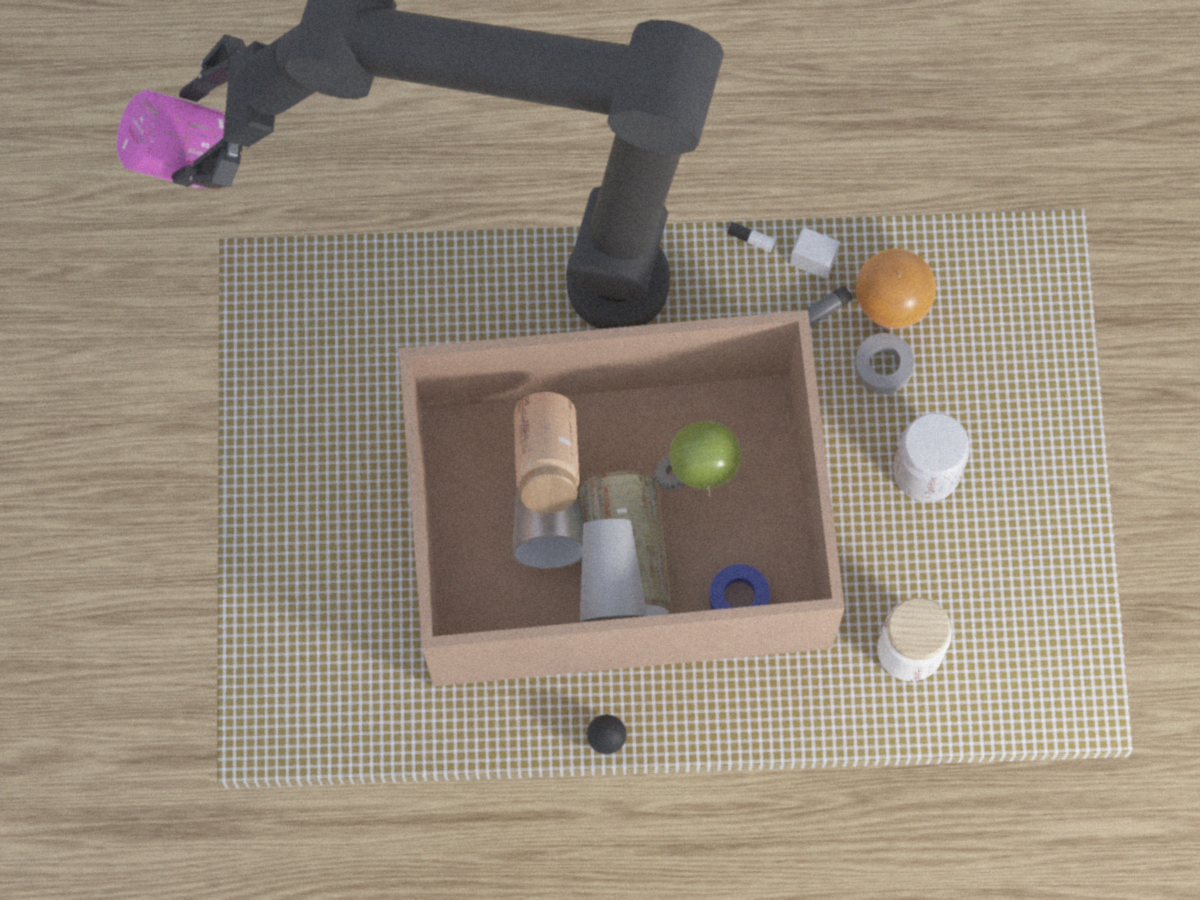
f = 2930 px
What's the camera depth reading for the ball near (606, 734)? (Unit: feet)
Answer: 9.4 feet
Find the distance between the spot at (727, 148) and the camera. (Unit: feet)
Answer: 13.2 feet
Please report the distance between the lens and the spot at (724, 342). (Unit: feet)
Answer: 9.5 feet
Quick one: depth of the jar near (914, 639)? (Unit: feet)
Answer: 9.3 feet
